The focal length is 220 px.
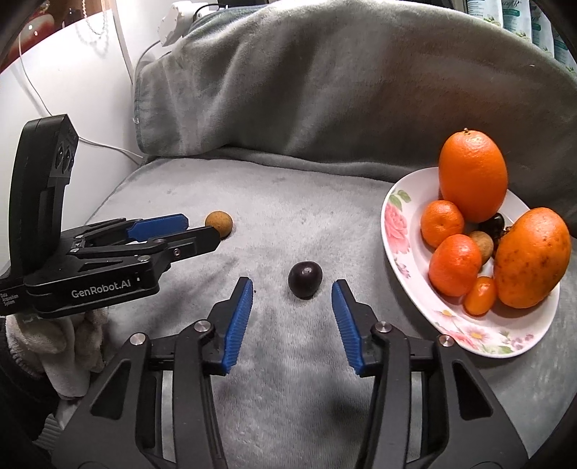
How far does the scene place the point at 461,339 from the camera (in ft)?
0.26

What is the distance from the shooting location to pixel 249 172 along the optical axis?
0.880 feet

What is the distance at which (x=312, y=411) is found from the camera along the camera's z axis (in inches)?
3.66

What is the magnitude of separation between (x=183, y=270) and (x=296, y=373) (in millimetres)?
130

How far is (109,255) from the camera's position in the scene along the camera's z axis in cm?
9.0

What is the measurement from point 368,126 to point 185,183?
0.24m

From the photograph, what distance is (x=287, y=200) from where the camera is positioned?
8.64 inches

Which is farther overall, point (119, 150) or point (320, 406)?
point (119, 150)

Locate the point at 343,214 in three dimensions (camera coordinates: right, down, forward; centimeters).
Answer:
(4.8, -1.2, 19.4)

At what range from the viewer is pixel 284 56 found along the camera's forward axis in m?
0.17

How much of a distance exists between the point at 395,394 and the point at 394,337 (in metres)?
0.03

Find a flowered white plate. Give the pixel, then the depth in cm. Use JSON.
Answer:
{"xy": [396, 223], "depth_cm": 14.7}

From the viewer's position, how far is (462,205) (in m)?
0.13

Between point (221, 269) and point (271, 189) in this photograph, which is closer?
point (221, 269)

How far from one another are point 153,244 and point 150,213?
7.05 inches

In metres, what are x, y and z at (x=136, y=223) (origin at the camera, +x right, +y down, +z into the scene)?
(-0.131, -0.003, 0.157)

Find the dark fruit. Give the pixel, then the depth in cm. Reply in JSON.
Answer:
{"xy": [304, 279], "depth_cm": 14.0}

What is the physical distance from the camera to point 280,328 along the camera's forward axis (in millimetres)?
134

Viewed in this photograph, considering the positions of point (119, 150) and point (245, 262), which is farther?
point (119, 150)

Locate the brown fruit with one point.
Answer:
(219, 223)
